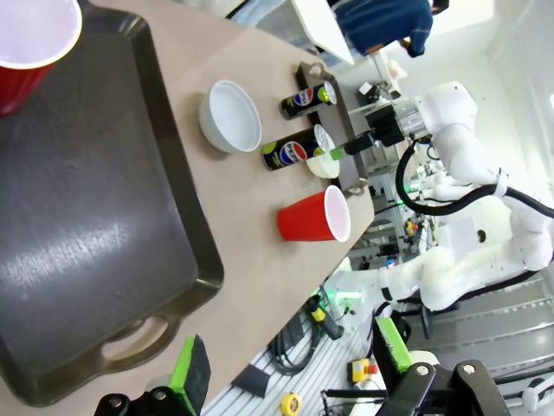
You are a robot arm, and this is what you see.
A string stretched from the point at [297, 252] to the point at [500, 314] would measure 353 centimetres.
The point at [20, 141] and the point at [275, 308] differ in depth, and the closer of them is the point at [20, 141].
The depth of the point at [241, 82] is 56 centimetres.
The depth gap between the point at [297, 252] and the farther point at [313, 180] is 13 centimetres.
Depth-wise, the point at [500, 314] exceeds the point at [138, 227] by 250 centimetres.
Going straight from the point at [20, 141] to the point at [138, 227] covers 16 centimetres.
